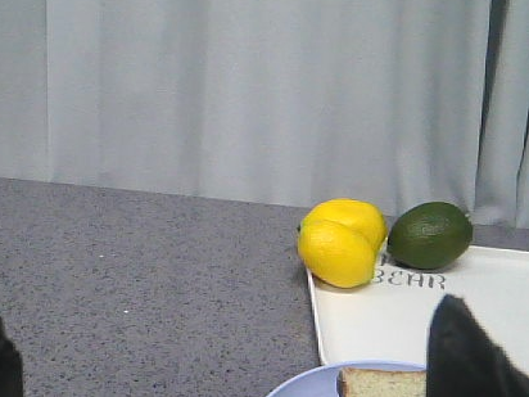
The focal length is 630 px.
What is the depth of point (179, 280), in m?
0.589
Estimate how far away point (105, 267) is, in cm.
59.8
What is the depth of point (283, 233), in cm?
71.0
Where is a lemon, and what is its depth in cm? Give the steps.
Position in the image: (334, 251)
Edges: (300, 235), (372, 271)
Span in the image = √((372 − 300)² + (271 − 235)²) = 80 px
True span ≈ 7.4 cm
Depth = focal length × true span ÷ span in the image = 630 × 7.4 ÷ 80 = 58.3 cm
